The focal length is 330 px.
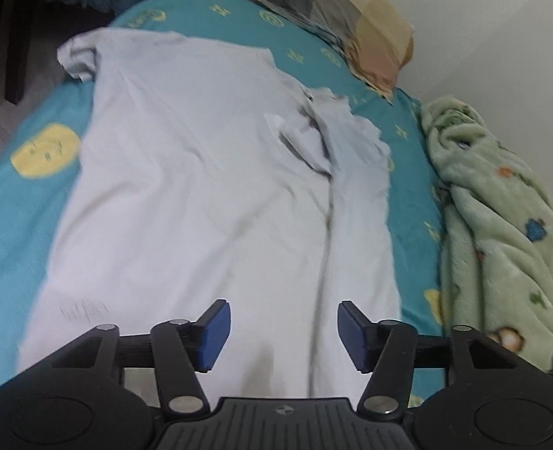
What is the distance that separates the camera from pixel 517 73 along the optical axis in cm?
93.5

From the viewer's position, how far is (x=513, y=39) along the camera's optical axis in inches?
38.07

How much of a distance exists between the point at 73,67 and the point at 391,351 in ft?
1.375

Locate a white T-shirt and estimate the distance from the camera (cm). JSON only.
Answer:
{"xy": [201, 167], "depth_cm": 32.4}

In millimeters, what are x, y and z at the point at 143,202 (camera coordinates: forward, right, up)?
(265, -111, 19)

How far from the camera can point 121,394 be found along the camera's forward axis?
0.060m

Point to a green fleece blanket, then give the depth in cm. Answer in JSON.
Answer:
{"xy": [500, 230], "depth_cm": 49.2}

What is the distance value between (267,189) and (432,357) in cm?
29.0

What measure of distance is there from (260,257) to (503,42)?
4.763ft

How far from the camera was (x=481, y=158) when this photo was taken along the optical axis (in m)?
0.644

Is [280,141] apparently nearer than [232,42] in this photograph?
Yes

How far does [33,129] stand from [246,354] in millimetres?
297

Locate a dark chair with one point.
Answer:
[23, 2]

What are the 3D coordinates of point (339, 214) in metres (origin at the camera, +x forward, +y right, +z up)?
(0.401, 0.076, 0.013)

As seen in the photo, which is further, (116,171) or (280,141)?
(280,141)

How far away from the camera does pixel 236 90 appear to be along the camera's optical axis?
0.422 meters

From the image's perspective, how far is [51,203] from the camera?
227mm

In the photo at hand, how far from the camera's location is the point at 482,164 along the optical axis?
2.061 feet

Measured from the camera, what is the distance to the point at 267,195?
35.6cm

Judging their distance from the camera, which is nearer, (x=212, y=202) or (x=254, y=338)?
(x=254, y=338)
